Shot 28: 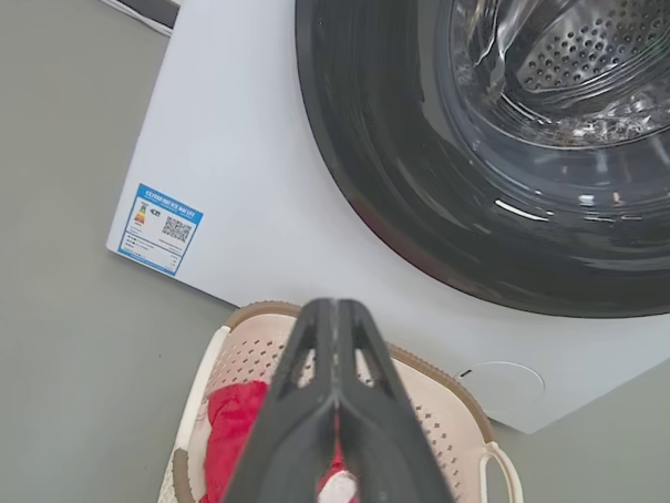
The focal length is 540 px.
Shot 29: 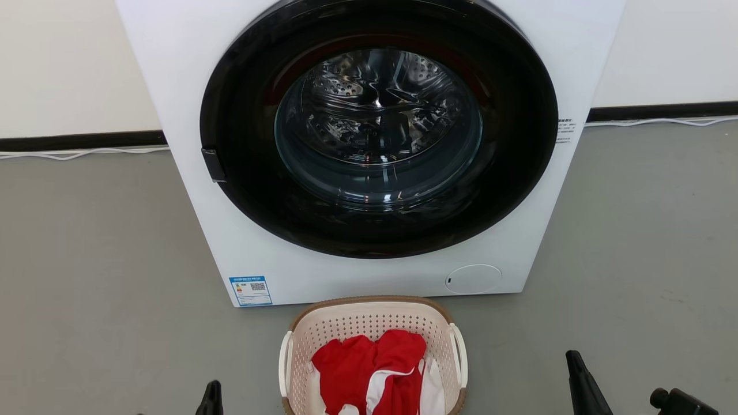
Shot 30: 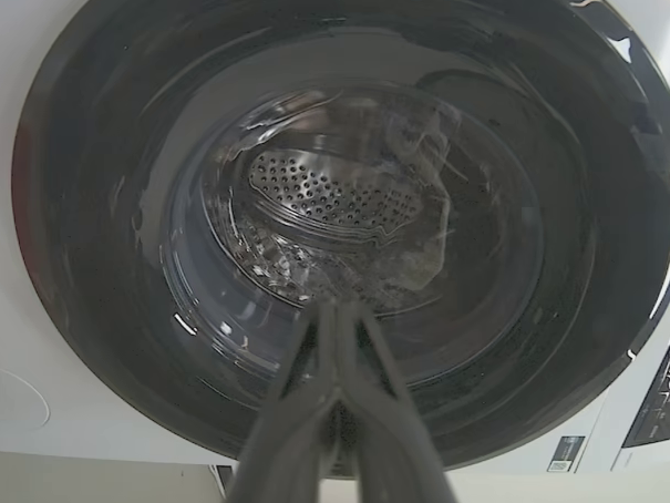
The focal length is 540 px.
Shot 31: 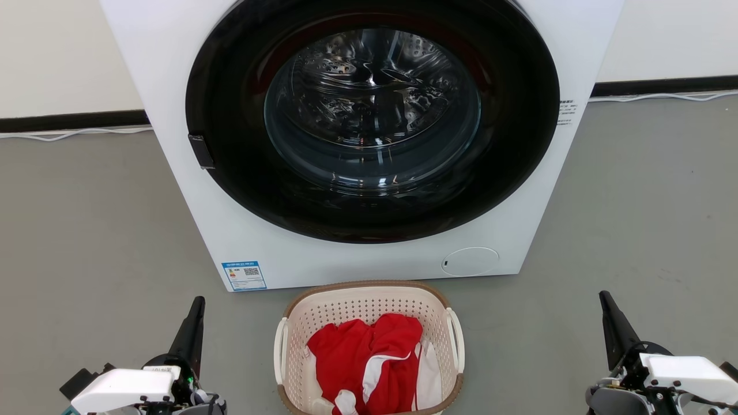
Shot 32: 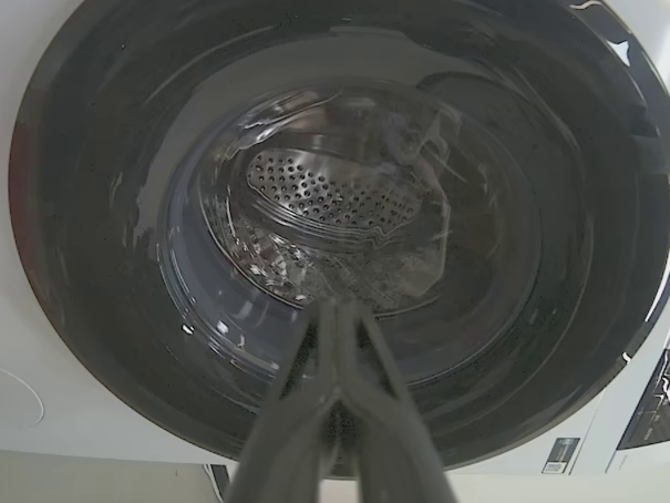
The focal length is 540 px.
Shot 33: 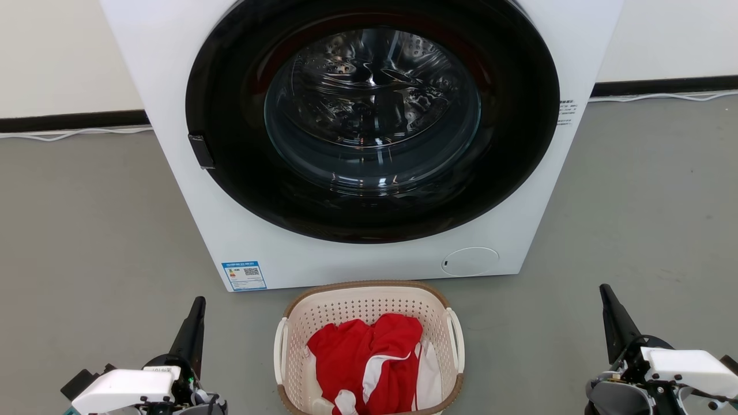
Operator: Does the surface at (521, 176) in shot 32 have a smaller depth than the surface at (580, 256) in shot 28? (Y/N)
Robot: Y
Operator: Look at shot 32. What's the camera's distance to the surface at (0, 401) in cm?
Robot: About 62.7 centimeters
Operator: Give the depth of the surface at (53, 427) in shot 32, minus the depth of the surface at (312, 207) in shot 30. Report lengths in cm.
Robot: 15.4 centimeters
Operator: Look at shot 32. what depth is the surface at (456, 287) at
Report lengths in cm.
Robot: About 50.1 centimeters
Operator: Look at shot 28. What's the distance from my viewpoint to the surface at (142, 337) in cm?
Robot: About 62.2 centimeters
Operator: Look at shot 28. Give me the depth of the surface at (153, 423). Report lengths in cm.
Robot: About 55.8 centimeters
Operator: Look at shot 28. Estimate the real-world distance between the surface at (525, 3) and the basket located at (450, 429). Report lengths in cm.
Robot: About 42.0 centimeters
